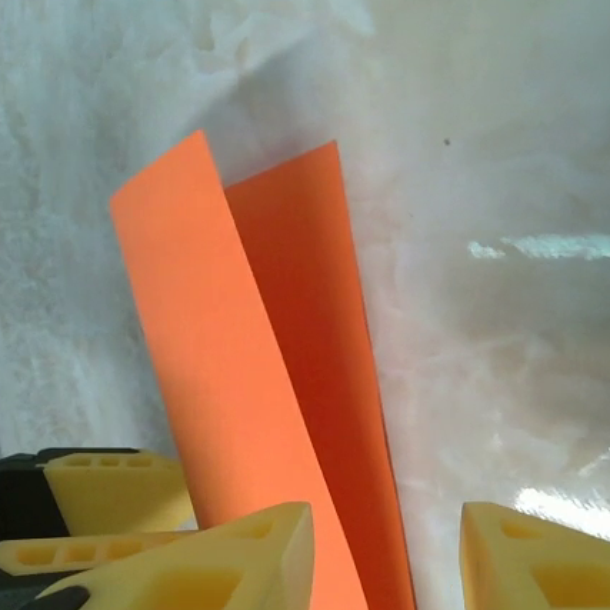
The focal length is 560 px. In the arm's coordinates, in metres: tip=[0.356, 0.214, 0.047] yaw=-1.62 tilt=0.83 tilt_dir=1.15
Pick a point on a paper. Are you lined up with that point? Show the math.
Paper: at (235, 397)
Going straight down, the gripper lands at: (516, 457)
Offset right in the picture ≈ -0.080 m
Offset up in the picture ≈ -0.001 m
Picture right, in the arm's axes = (cos(yaw), sin(yaw)) = (cos(-1.62), sin(-1.62)) = (-0.049, -0.999)
Picture up, in the arm's axes = (-sin(yaw), cos(yaw)) = (0.999, -0.049)
Move = offset right × picture right + offset up × picture up = -0.080 × (-0.049, -0.999) + (-0.001) × (0.999, -0.049) = (0.003, 0.080) m
Target = tip + move = (0.356, 0.214) + (0.003, 0.080) = (0.359, 0.294) m
Distance to move = √(0.003² + 0.080²) = 0.080 m
Lined up (within 0.02 m)? 0.080 ≥ 0.02, so no
